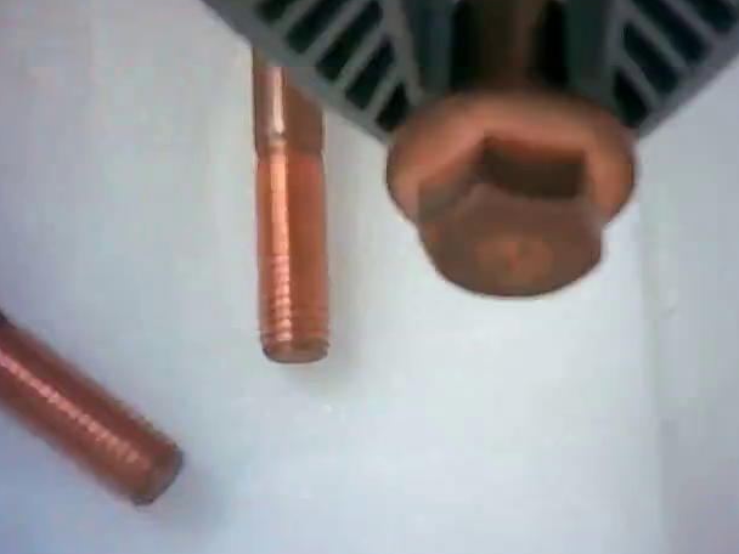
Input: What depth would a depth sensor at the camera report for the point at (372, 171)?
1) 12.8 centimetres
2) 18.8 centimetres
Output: 2)
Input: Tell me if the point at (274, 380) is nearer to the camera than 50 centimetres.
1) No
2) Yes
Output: 2)
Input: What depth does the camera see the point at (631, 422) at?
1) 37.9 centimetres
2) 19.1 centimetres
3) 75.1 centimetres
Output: 2)
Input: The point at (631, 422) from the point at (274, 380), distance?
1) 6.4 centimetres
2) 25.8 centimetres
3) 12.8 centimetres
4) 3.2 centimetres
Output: 3)
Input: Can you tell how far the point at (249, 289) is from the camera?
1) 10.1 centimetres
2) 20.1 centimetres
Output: 2)
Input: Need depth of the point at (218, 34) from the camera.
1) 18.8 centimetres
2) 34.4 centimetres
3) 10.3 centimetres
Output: 1)
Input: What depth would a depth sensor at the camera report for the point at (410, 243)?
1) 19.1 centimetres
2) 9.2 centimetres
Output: 1)
